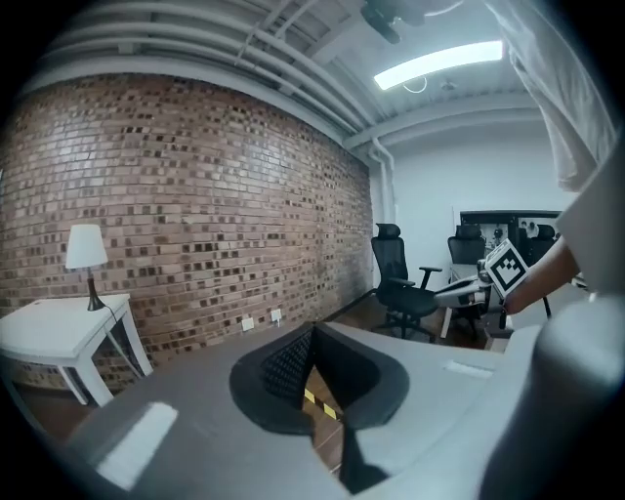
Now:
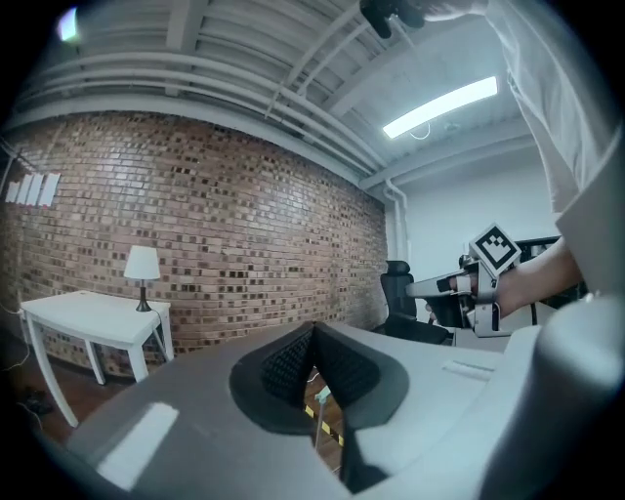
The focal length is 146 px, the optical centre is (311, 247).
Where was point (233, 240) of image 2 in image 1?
[196, 205]
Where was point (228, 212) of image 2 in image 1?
[187, 171]
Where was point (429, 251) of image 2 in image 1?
[417, 216]
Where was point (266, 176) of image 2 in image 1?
[234, 127]
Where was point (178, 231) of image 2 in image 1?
[128, 203]
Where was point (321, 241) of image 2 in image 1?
[304, 203]
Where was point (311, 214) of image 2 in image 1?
[290, 171]
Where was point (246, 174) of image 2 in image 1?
[210, 125]
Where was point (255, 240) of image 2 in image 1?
[223, 203]
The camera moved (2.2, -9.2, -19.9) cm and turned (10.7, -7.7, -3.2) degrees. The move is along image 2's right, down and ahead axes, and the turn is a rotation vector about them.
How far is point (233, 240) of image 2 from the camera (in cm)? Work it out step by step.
In image 1: (196, 205)
Lens distortion: too large to triangulate
Depth by eye ≈ 110.8 cm
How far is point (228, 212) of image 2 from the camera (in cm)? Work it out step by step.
In image 1: (187, 171)
Lens distortion: too large to triangulate
Depth by eye ≈ 109.7 cm
